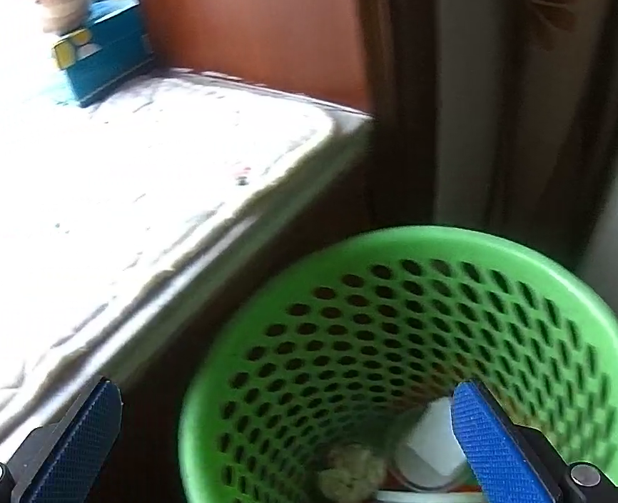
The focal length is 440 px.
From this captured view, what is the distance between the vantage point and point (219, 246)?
263mm

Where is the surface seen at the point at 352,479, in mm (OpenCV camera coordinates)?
(42, 205, 357)

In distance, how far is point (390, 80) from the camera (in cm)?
30.4

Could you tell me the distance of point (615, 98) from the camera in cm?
44.2

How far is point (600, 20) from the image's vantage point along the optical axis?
390mm

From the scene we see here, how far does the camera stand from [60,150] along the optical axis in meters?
0.39

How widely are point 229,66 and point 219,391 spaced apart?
0.30 metres

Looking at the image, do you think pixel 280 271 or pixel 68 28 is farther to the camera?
pixel 68 28

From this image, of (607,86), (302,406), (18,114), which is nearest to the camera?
(302,406)

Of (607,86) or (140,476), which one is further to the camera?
(607,86)

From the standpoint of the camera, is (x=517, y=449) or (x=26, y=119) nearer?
(x=517, y=449)

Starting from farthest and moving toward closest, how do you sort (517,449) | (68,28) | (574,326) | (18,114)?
(18,114) > (68,28) > (574,326) > (517,449)

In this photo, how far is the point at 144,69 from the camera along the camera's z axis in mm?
471

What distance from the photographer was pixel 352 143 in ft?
1.06

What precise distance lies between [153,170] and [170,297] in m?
0.12

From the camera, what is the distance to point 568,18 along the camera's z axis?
401 mm

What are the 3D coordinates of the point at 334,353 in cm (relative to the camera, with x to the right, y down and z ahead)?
(2.1, 8.3, 35.5)

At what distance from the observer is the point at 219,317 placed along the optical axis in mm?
281

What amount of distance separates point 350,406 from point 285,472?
99mm

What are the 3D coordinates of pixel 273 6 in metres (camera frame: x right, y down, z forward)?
(-0.025, -0.191, 0.305)

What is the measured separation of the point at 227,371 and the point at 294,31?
255 mm

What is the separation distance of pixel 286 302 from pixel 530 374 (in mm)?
199

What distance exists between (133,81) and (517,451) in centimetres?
51.1
